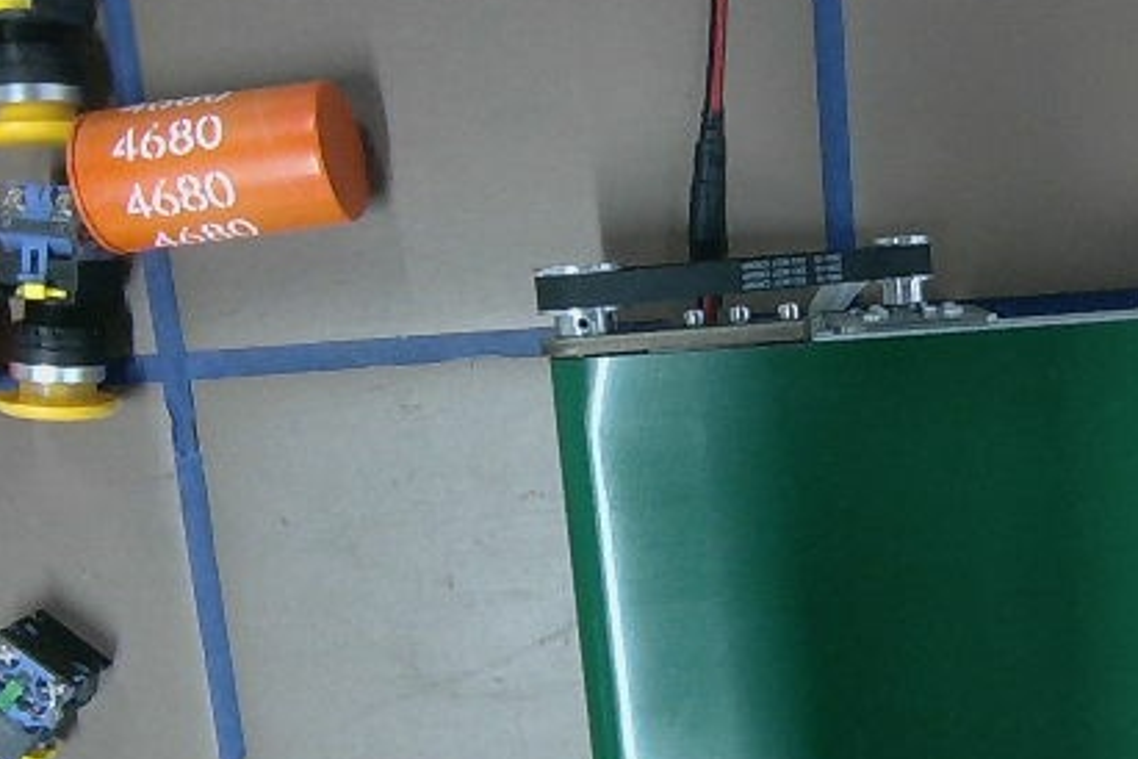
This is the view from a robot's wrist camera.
Across, is the orange cylinder located at 231,167 bigger than 2 cm? Return a boolean.
True
How long is the orange cylinder located at 231,167 in reality in centimetres?
8.9 cm.
Estimate the distance between the camera and the orange cylinder located at 231,167. [centimetres]
40.2 cm.
